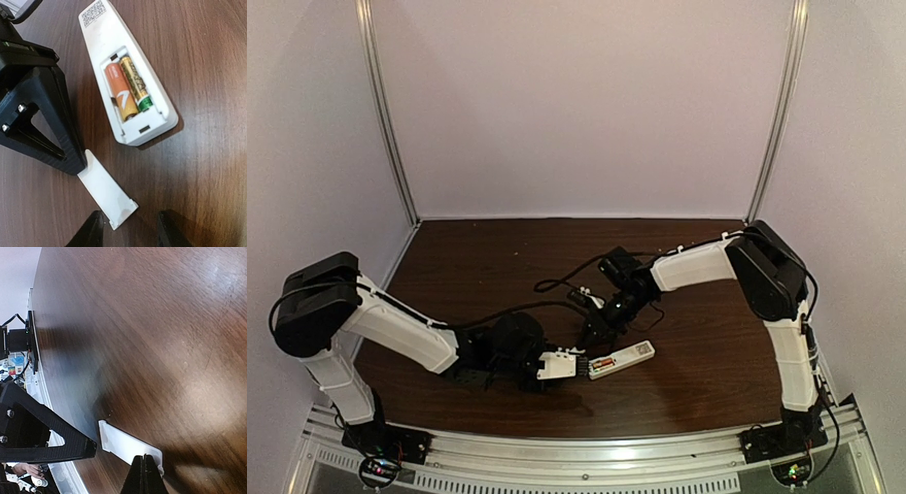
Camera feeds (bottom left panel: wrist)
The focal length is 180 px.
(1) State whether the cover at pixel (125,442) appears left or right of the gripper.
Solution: Left
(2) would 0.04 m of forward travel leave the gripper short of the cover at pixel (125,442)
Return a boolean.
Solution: False
